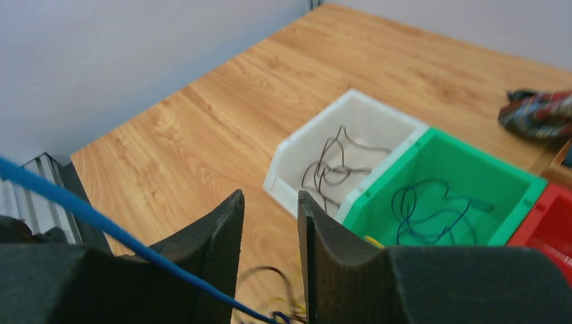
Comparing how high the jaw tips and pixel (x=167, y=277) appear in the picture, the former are higher.
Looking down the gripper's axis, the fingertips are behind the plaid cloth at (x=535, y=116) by 0.189 m.
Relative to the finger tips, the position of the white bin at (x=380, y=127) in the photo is higher.
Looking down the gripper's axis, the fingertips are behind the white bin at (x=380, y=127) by 0.210 m.
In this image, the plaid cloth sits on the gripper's right.
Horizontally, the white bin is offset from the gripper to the right.
